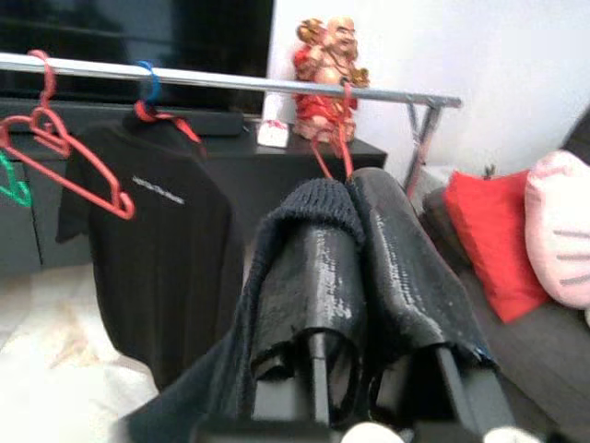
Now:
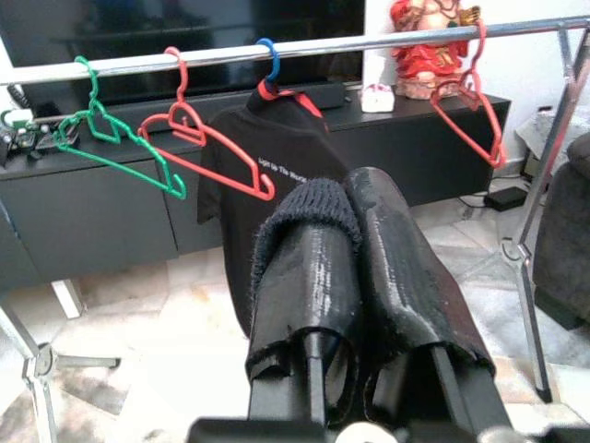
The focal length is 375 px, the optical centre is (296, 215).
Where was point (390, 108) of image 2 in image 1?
[283, 144]
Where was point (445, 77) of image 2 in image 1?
[334, 124]
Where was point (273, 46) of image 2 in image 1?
[152, 70]
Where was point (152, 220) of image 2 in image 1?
[14, 228]
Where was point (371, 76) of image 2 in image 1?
[271, 112]
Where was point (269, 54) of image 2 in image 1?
[150, 78]
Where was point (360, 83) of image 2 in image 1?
[260, 117]
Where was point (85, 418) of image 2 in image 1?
out of view
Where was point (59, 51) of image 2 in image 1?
out of view
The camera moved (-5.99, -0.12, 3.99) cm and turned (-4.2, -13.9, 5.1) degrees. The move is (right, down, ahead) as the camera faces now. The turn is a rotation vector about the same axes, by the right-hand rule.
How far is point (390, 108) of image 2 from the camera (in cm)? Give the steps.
Same point in image 1: (283, 144)
Lens distortion: small
Without the rotation = (283, 144) rotated by (4.2, 13.9, -5.1) degrees = (368, 111)
Parallax in x = 368 − 390 = -22 px
Pixels from centre = 368 − 296 = 72 px
Depth = (focal length × move right − pixels from centre × move ahead) / parallax = (375 × (-5.99) − 72 × 3.99) / (-22) = (-2246.25 − 287.28) / (-22) = -2533.53 / (-22) = 115.2 cm
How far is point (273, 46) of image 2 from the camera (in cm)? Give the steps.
Same point in image 1: (152, 70)
Lens distortion: small
Without the rotation = (152, 70) rotated by (4.2, 13.9, -5.1) degrees = (234, 57)
Parallax in x = 234 − 273 = -39 px
Pixels from centre = 234 − 296 = -62 px
Depth = (focal length × move right − pixels from centre × move ahead) / parallax = (375 × (-5.99) − (-62) × 3.99) / (-39) = (-2246.25 − (-247.38)) / (-39) = -1998.87 / (-39) = 51.3 cm
